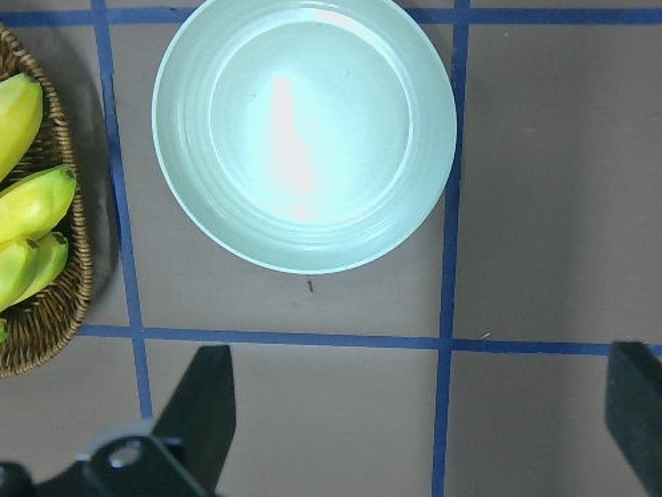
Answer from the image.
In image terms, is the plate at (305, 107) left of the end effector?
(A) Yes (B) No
A

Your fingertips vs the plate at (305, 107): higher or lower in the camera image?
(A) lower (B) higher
A

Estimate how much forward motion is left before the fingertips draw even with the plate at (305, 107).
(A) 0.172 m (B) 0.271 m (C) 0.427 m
B

